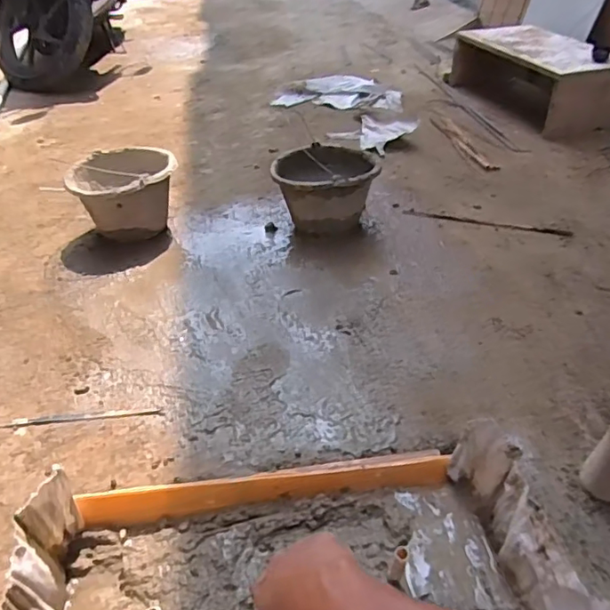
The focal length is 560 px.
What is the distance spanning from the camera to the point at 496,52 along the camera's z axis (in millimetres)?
1936

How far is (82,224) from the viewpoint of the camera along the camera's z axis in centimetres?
140.3

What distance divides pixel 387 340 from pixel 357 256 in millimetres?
287

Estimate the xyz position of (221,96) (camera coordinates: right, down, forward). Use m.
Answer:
(-0.324, -0.813, 2.167)

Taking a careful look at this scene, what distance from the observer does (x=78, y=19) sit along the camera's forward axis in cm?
215.2

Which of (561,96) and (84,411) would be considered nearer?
(84,411)

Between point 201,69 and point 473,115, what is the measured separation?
1280mm

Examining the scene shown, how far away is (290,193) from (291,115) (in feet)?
2.764

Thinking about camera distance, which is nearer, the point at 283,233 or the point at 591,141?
the point at 283,233

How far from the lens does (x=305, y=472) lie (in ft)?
2.619

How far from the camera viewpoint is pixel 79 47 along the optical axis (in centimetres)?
218.0

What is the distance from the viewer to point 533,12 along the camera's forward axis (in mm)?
2433

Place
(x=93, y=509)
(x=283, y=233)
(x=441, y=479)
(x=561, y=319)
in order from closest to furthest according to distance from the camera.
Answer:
1. (x=93, y=509)
2. (x=441, y=479)
3. (x=561, y=319)
4. (x=283, y=233)

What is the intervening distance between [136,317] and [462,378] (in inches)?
24.38

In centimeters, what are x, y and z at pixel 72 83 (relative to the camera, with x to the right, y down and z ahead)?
(-100.5, -95.9, 240.1)

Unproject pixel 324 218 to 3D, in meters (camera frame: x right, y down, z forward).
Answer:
(0.044, -0.198, 1.270)

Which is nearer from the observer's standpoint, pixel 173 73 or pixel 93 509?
pixel 93 509

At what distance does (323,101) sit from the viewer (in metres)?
2.063

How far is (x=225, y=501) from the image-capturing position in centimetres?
78.3

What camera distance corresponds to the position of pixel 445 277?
1167 mm

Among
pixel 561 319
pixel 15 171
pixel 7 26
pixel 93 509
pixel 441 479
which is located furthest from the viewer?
pixel 7 26

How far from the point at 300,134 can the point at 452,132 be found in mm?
490

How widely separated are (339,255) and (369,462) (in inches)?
21.98
